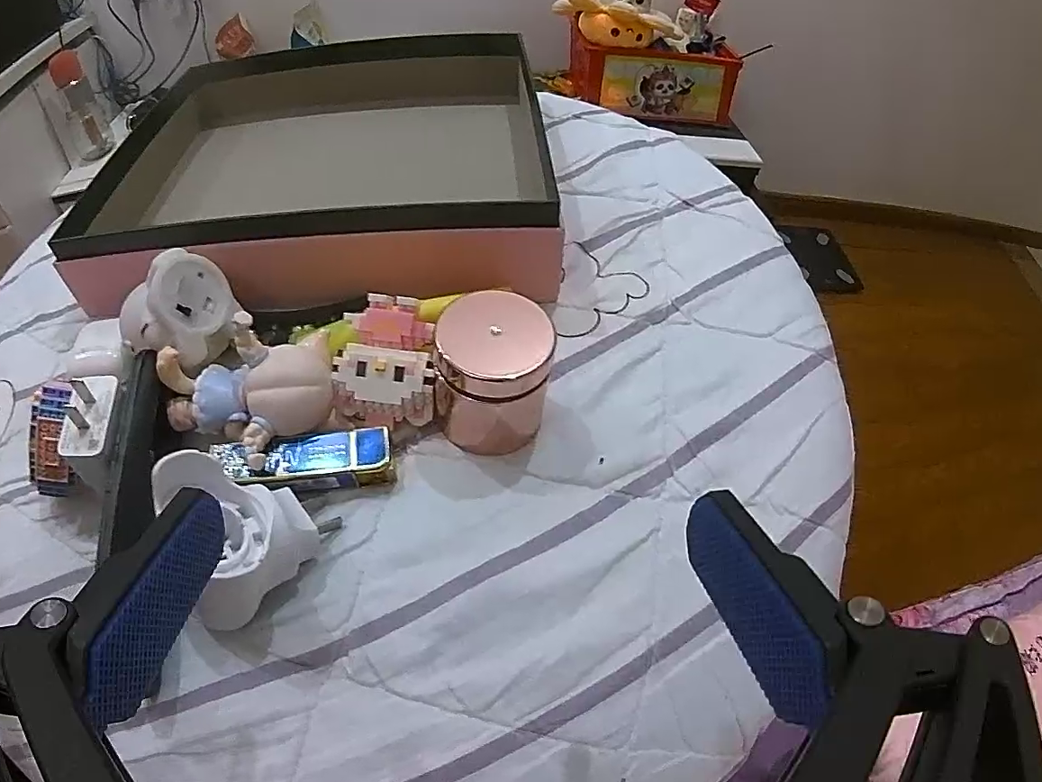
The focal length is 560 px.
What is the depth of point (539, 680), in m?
0.16
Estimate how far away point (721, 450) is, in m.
0.21
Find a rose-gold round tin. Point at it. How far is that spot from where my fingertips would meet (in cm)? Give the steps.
Where the fingertips would meet: pixel (456, 492), depth ≈ 12.9 cm
Rose-gold round tin: pixel (494, 340), depth ≈ 20.1 cm
Ahead = object depth - fingertip depth = 20.1 - 12.9 = 7.2 cm
Right of the fingertips ≈ 1.4 cm
Down from the fingertips ≈ -3.6 cm
Total distance = sqrt(ahead^2 + right^2 + down^2) = sqrt(7.2^2 + 1.4^2 + (-3.6)^2) = 8.2 cm
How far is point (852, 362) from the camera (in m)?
1.09
